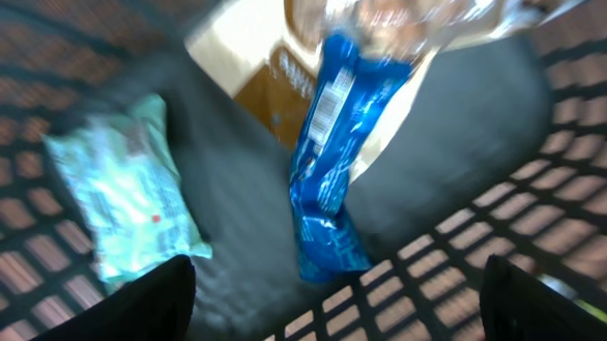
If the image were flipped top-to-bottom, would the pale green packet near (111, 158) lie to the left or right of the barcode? left
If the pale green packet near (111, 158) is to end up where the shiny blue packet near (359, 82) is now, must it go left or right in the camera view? right
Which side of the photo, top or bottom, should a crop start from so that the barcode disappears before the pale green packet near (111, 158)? top
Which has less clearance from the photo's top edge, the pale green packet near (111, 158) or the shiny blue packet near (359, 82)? the shiny blue packet
